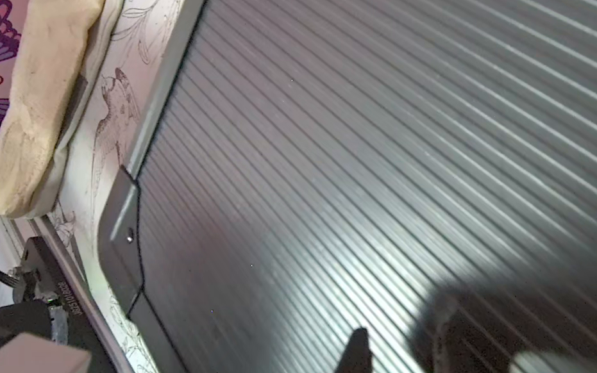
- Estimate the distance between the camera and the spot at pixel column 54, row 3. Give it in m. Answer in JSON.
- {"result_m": 0.481}
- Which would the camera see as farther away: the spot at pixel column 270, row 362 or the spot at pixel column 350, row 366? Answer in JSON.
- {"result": "spot at pixel column 270, row 362"}
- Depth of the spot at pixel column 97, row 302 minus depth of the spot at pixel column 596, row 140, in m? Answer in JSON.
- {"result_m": 0.378}
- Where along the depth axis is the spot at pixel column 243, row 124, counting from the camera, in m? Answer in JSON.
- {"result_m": 0.149}
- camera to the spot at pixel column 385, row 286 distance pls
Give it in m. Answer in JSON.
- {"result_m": 0.111}
